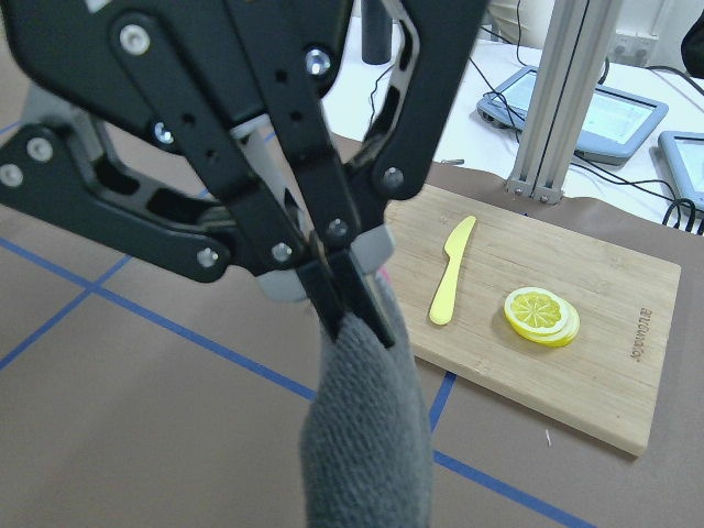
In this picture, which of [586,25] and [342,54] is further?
[586,25]

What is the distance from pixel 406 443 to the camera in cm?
14.9

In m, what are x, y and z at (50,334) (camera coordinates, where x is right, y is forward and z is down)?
(-0.317, 0.530, 0.076)

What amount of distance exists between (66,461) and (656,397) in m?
0.522

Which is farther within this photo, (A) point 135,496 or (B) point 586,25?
(B) point 586,25

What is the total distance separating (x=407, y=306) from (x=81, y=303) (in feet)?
1.169

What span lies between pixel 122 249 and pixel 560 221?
586 millimetres

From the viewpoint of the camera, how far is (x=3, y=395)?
481 mm

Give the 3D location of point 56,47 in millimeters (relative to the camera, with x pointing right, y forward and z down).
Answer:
(-62, 105, -45)

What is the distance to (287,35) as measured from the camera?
0.356 ft

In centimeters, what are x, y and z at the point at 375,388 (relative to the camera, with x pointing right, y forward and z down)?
(0.7, 15.3, 3.8)

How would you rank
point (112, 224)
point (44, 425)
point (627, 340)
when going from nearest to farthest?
point (112, 224) → point (44, 425) → point (627, 340)

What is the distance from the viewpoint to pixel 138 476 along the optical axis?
42.4 centimetres

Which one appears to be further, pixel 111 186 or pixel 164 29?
pixel 111 186

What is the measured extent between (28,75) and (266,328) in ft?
1.421

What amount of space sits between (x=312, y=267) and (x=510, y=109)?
93.4cm

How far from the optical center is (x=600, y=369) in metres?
0.466

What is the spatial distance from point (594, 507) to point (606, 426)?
0.067 m

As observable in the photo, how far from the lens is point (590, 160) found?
34.94 inches

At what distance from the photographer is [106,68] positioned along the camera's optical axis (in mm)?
109

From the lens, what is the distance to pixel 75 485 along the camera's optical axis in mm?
419

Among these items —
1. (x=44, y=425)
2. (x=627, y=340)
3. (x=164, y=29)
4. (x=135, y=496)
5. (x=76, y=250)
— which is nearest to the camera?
(x=164, y=29)

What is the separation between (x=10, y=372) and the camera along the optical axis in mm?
499
